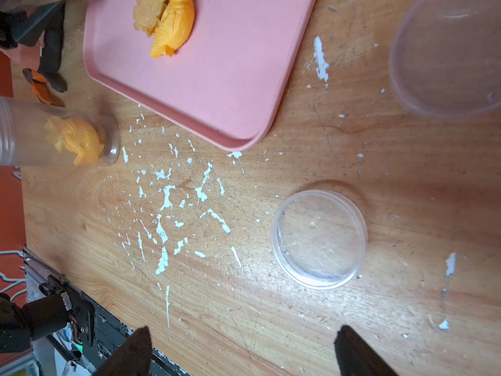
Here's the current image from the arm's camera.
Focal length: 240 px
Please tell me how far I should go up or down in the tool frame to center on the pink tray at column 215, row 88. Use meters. Move the gripper 0.081 meters up.
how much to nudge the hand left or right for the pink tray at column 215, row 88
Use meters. Maybe 0.028 meters to the left.
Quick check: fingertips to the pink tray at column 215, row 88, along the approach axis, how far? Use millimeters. About 168 millimeters, forward only.
